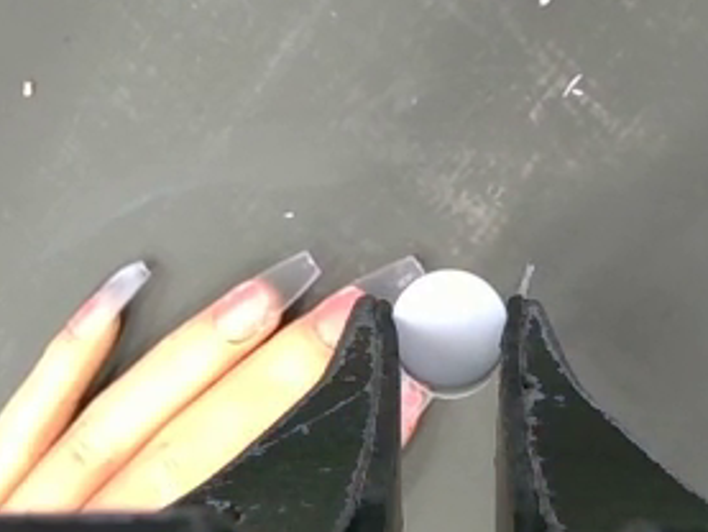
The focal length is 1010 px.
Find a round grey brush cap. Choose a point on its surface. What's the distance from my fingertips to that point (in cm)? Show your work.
Where the fingertips would meet: pixel (462, 321), depth ≈ 14.9 cm
Round grey brush cap: pixel (448, 328), depth ≈ 13.0 cm
Forward = object depth − fingertip depth = 13.0 − 14.9 = -1.9 cm
Right of the fingertips ≈ -0.1 cm
Down from the fingertips ≈ -0.2 cm
Straight-line distance = √(forward² + right² + down²) = √((-1.9)² + (-0.1)² + (-0.2)²) = 1.9 cm
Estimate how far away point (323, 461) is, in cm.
8.8
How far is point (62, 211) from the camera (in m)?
0.212
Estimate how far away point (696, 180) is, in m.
0.183
